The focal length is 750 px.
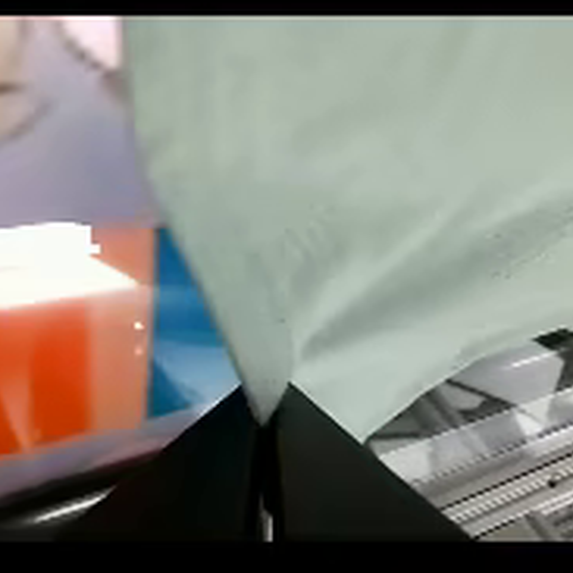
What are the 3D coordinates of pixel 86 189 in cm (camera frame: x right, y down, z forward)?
(-4.6, -2.2, 17.1)

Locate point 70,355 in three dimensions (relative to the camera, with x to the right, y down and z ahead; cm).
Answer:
(-5.9, 1.9, 20.4)

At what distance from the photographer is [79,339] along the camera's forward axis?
202 mm

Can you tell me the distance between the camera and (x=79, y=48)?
148mm

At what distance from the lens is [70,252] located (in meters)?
0.181

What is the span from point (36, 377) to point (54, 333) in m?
0.016

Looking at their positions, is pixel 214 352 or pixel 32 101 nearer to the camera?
pixel 32 101

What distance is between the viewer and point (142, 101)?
0.534 ft

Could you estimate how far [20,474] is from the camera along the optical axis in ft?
0.748

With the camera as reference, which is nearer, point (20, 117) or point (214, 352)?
point (20, 117)

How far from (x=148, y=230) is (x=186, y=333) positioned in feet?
0.145

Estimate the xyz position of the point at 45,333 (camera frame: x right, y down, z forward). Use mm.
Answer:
(-63, 12, 195)

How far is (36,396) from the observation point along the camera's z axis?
0.683ft

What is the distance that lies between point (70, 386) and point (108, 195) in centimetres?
6.5

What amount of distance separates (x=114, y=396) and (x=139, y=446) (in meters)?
0.029

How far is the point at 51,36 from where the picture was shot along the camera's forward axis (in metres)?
0.144

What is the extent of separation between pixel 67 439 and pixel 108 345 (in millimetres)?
39

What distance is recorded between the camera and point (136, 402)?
0.231 m

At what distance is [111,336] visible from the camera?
20.7 centimetres

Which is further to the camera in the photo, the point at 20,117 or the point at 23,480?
the point at 23,480
